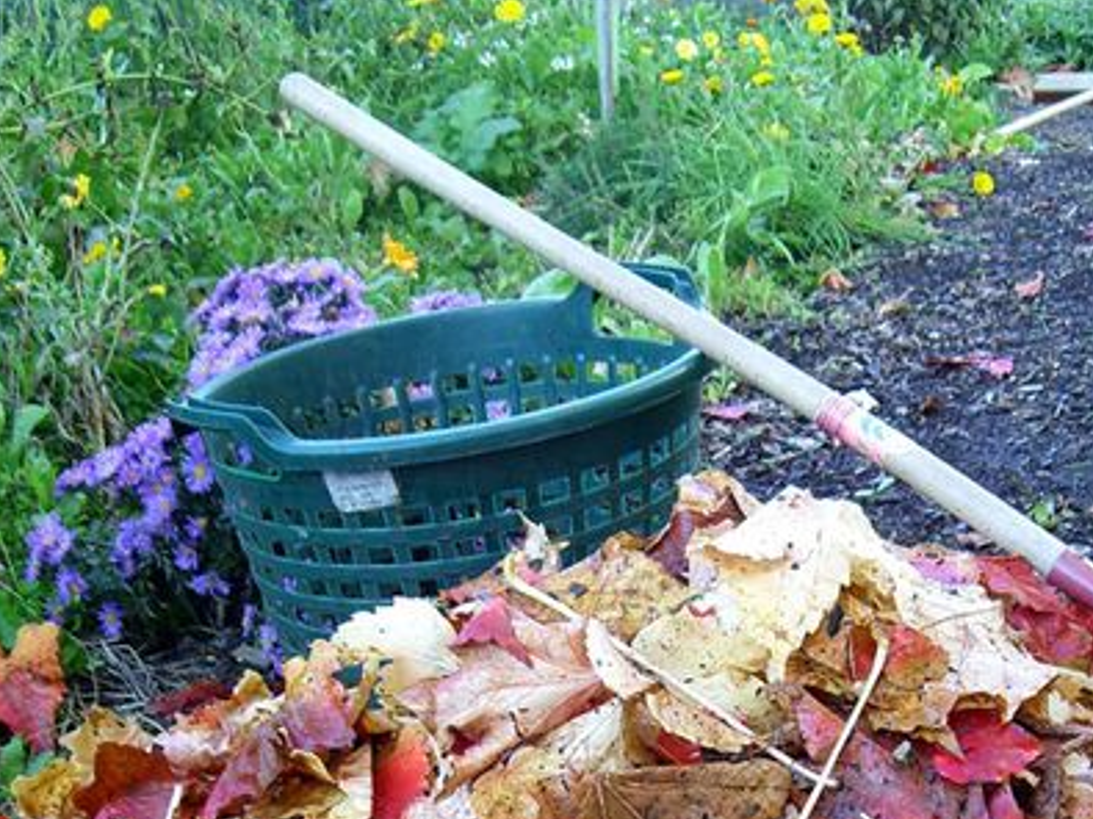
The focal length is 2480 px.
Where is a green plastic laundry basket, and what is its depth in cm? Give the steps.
Pixel: (441, 446)
Edge pixels: (225, 502), (695, 385)
Size in the image = sqrt((695 - 225)^2 + (502 - 385)^2) = 484 px
Actual size ≈ 37.0 cm
Distance from the camera = focal length * actual size / size in the image = 2480 * 37.0 / 484 = 189.6 cm
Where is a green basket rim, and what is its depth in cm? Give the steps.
Pixel: (433, 438)
Edge pixels: (172, 416), (704, 372)
Size in the image = sqrt((704 - 172)^2 + (416 - 372)^2) = 534 px
Actual size ≈ 38.5 cm
Distance from the camera = focal length * actual size / size in the image = 2480 * 38.5 / 534 = 178.8 cm
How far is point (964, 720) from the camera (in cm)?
146.8
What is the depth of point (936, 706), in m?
1.451
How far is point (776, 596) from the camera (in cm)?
151.9
